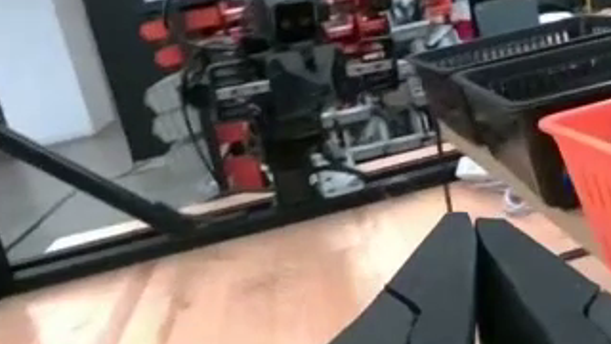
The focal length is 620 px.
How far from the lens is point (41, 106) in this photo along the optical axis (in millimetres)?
4524

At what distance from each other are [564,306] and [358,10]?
2306 millimetres

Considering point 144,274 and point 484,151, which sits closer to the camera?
point 484,151

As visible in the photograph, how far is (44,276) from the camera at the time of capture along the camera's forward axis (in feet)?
2.614

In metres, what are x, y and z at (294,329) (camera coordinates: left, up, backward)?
(0.006, -0.132, -0.537)

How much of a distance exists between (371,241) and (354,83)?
172 millimetres

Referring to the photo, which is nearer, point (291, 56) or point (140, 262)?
point (291, 56)

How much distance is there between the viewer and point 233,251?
0.747 metres

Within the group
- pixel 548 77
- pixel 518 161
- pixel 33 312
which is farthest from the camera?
pixel 33 312

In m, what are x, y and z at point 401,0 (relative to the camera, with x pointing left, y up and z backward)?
(-0.370, 0.652, -2.286)

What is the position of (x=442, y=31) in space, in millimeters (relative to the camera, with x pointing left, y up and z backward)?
(-536, 549, -2331)

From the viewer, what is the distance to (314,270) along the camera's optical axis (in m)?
0.637

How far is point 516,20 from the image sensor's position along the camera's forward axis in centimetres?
224.2

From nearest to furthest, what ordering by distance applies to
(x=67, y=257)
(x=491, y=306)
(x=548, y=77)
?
(x=491, y=306) → (x=548, y=77) → (x=67, y=257)

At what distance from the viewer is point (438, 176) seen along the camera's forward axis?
0.775 m

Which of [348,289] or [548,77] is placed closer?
[548,77]

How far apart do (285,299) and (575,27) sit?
1.167 feet

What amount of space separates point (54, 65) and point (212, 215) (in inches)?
159.53

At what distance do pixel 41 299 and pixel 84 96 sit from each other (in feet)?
13.048

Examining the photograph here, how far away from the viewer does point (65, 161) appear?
30.30 inches

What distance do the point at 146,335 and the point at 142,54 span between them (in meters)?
3.641

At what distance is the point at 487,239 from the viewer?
3.39 inches

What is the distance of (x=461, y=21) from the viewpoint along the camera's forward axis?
237.2 centimetres
